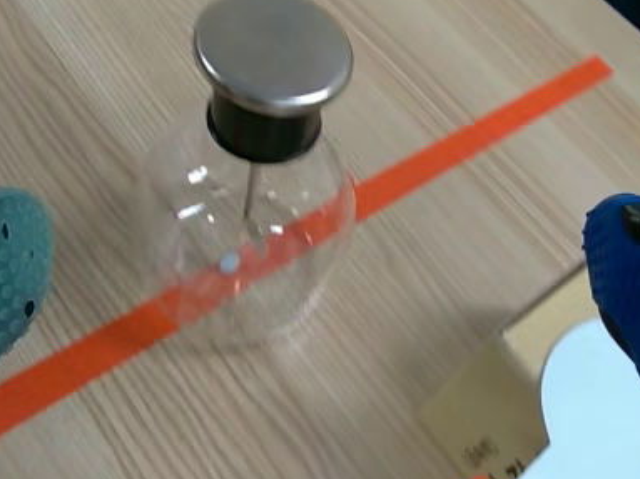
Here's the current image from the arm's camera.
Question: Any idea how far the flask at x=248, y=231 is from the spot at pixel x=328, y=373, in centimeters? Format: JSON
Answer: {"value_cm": 10.4}

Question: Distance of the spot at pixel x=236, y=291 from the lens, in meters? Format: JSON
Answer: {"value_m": 0.267}

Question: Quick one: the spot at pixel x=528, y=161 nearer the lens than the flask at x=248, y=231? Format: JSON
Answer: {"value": false}

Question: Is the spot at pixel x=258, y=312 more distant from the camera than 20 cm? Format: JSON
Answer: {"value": true}

